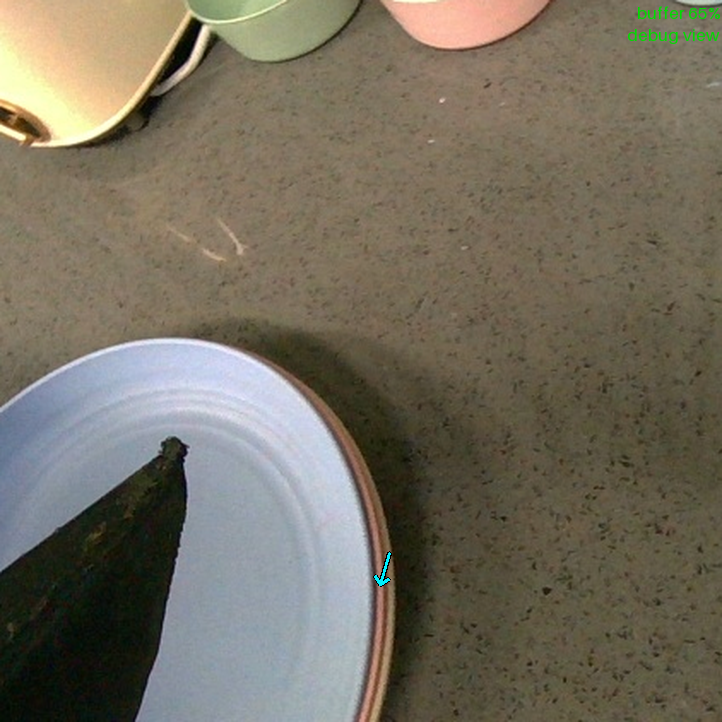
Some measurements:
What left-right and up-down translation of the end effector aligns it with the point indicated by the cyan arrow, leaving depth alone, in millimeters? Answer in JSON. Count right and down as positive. {"right_mm": -18, "down_mm": 121}
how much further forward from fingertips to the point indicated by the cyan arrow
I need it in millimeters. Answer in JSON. {"result_mm": 77}
